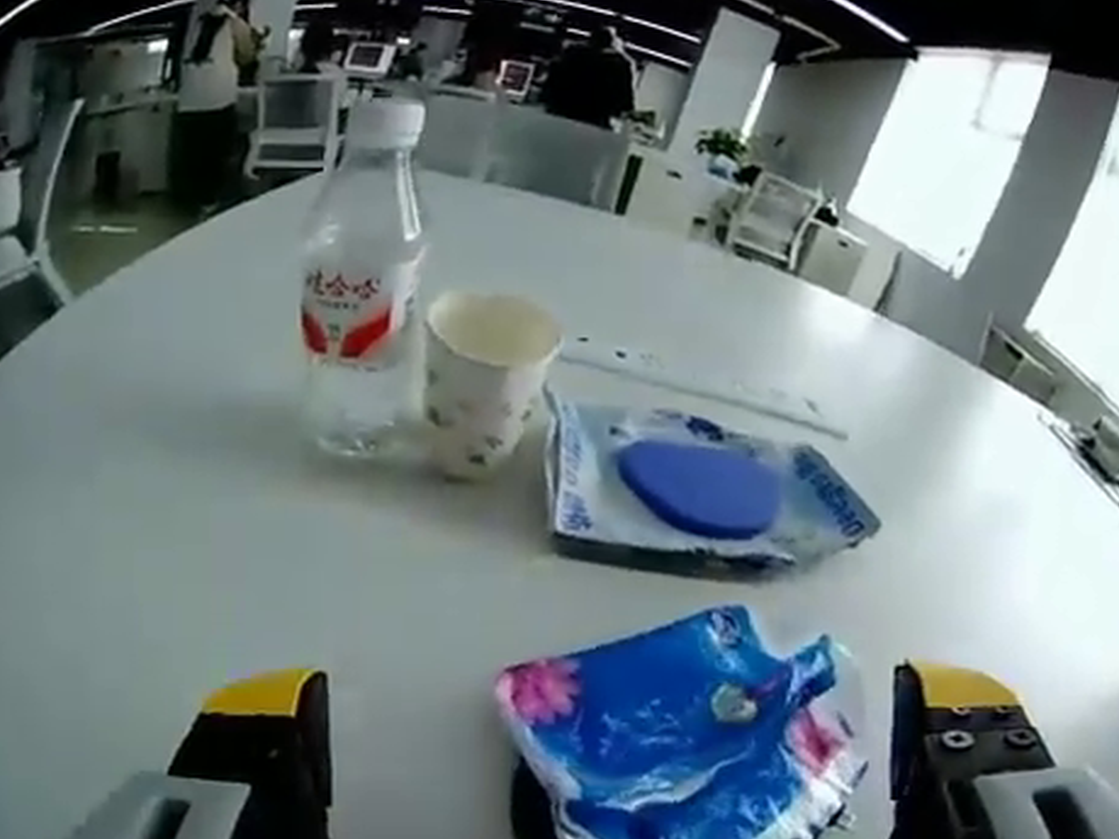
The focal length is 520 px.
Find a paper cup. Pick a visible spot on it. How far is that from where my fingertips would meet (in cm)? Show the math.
Where the fingertips would meet: pixel (600, 647), depth ≈ 12.4 cm
Paper cup: pixel (490, 344), depth ≈ 26.8 cm
Ahead = object depth − fingertip depth = 26.8 − 12.4 = 14.4 cm
Right of the fingertips ≈ -6.2 cm
Down from the fingertips ≈ -10.7 cm
Distance = √(ahead² + right² + down²) = √(14.4² + (-6.2)² + (-10.7)²) = 19.0 cm
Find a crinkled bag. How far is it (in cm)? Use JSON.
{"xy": [696, 757], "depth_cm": 14.4}
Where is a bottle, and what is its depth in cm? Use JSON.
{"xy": [366, 241], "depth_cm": 17.9}
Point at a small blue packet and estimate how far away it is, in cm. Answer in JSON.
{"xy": [599, 516], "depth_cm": 26.2}
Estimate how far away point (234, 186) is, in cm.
209.6
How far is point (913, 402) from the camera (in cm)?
61.3
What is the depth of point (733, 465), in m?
0.33
